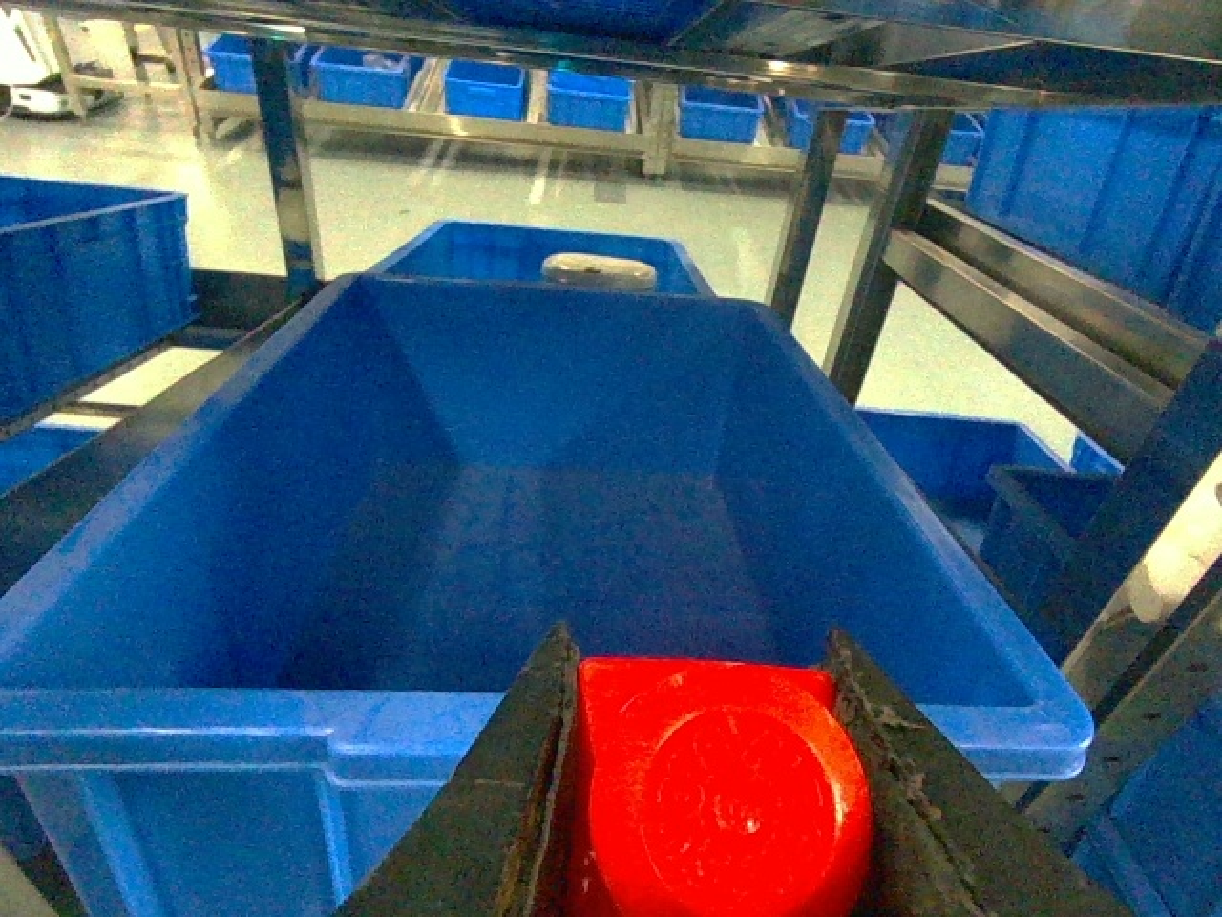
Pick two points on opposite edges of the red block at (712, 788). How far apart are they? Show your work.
True size ≈ 2.8 cm
Opposite edges: (577, 788), (867, 788)
Apparent size = 867 - 577 = 290 px
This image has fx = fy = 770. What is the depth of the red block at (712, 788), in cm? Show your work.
Distance = focal length × true size / apparent size = 770 × 2.8 / 290 = 7.4 cm
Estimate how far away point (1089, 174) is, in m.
0.812
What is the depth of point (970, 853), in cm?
6.2
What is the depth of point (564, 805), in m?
0.077
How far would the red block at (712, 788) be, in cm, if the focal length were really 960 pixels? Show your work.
Distance = focal length × true size / apparent size = 960 × 2.8 / 290 = 9.3 cm
